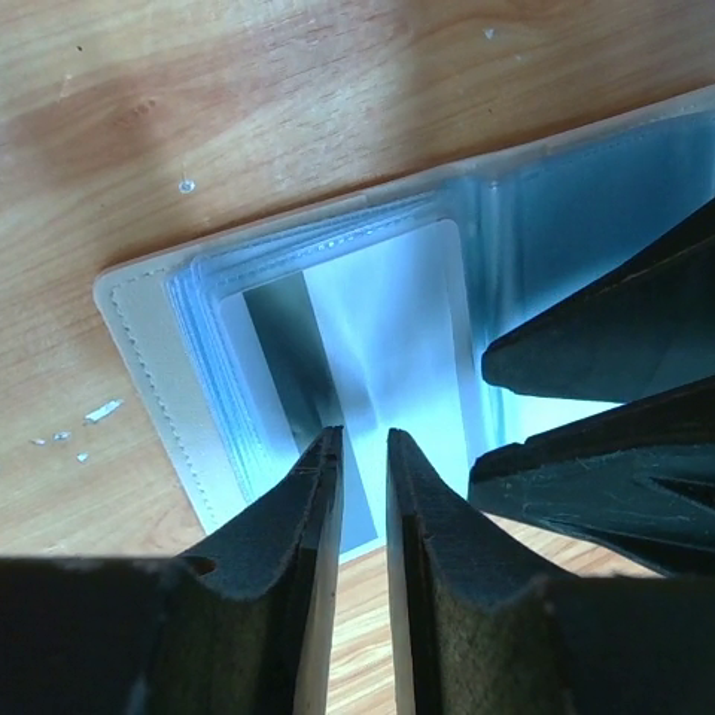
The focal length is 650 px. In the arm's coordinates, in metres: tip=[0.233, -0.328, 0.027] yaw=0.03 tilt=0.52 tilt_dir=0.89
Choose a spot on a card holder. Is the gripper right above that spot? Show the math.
Card holder: at (312, 321)
Going straight down, the gripper lands at: (347, 413)
Offset right in the picture: about -0.007 m
Offset up in the picture: about 0.026 m
Picture right, in the arm's axes = (cos(yaw), sin(yaw)) = (cos(0.03), sin(0.03)) = (1.000, 0.030)
Picture up, in the arm's axes = (-sin(yaw), cos(yaw)) = (-0.030, 1.000)
Move = offset right * picture right + offset up * picture up = -0.007 * (1.000, 0.030) + 0.026 * (-0.030, 1.000) = (-0.008, 0.026) m
Goal = tip + move = (0.233, -0.328) + (-0.008, 0.026) = (0.225, -0.302) m
Length of the move = sqrt((-0.008)^2 + 0.026^2) = 0.027 m
Lined up (within 0.02 m)? 0.027 >= 0.02, so no
